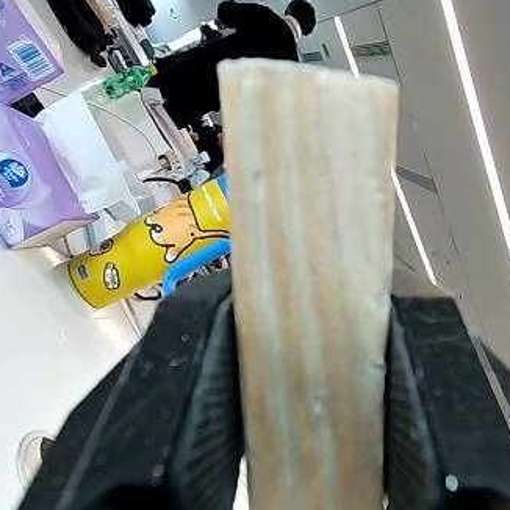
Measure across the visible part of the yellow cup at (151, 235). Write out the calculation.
Real size ≈ 6.5 cm
Endpoints: (140, 218), (171, 267)
Size in pixels = sqrt((171 - 140)^2 + (267 - 218)^2) = 58 px
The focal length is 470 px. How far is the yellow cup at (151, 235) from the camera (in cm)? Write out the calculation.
Depth = focal length * real size / size in pixels = 470 * 6.5 / 58 = 52.7 cm
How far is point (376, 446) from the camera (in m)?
0.074
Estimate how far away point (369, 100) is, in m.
0.069
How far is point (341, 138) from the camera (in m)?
0.069
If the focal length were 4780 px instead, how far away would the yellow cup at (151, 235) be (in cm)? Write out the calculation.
Depth = focal length * real size / size in pixels = 4780 * 6.5 / 58 = 535.7 cm
